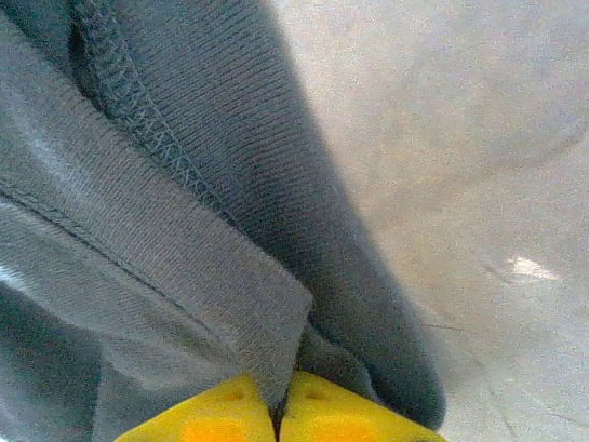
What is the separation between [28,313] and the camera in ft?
0.380

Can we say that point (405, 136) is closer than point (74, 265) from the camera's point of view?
Yes

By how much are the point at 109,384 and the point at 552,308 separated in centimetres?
11.0

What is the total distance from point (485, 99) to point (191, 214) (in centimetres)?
5.0

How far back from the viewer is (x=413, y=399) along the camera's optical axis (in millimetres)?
88

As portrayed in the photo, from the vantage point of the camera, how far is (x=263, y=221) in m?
0.077

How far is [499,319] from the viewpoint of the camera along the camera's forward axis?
0.075 m

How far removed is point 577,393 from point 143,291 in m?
0.083

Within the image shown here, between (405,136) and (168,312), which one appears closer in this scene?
(405,136)

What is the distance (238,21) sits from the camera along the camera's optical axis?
0.205 ft

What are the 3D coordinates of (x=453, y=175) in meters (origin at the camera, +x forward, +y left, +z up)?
(0.065, -0.024, 0.007)

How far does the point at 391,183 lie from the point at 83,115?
0.053 metres

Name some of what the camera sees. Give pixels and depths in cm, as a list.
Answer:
- bare pale table (491, 170): 6.3 cm
- t-shirt (145, 258): 7.7 cm

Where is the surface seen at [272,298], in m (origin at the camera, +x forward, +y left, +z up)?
(0.078, 0.004, -0.014)

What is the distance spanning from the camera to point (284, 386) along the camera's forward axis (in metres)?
0.080

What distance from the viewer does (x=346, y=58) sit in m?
0.062

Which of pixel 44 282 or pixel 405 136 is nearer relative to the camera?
pixel 405 136

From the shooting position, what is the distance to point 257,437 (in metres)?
0.063
